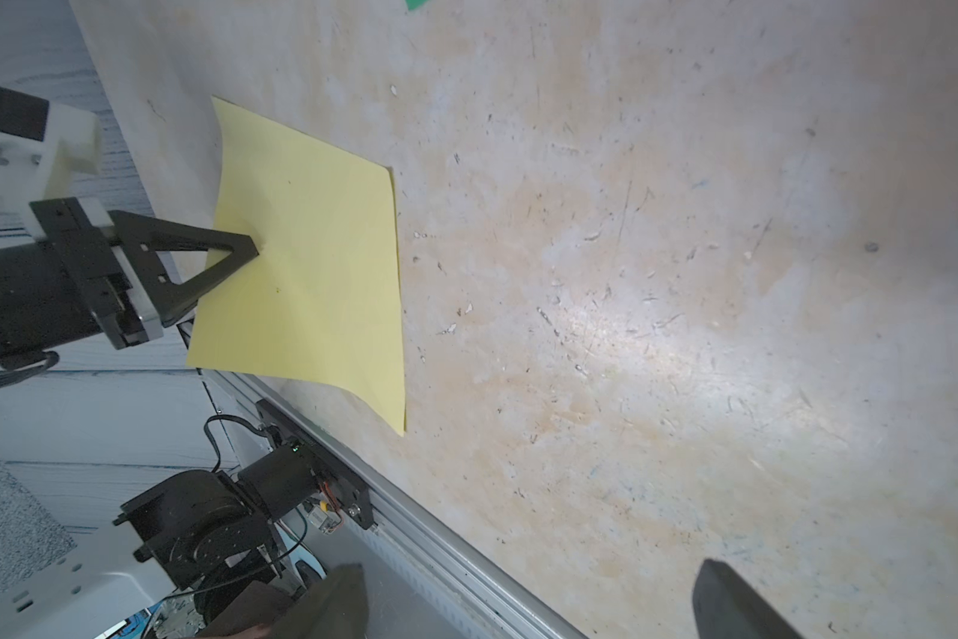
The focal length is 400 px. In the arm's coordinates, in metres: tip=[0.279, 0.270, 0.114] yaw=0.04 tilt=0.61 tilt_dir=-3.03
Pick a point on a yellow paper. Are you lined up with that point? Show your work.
Yellow paper: at (303, 317)
Spot straight below the gripper: (675, 369)
Offset right in the picture ≈ -0.299 m
Offset up in the picture ≈ -0.057 m, ignoring height (the point only appears above the landing spot because of the viewpoint)
Picture right, in the arm's axes = (cos(yaw), sin(yaw)) = (cos(0.04), sin(0.04)) = (0.999, 0.040)
Picture up, in the arm's axes = (-sin(yaw), cos(yaw)) = (-0.040, 0.999)
Move = offset right × picture right + offset up × picture up = -0.299 × (0.999, 0.040) + (-0.057) × (-0.040, 0.999) = (-0.296, -0.069) m
New position = tip + move = (0.279, 0.270) + (-0.296, -0.069) = (-0.017, 0.201) m
Length of the move = √((-0.296)² + (-0.069)²) = 0.304 m
Lined up (within 0.02 m)? 0.304 ≥ 0.02, so no
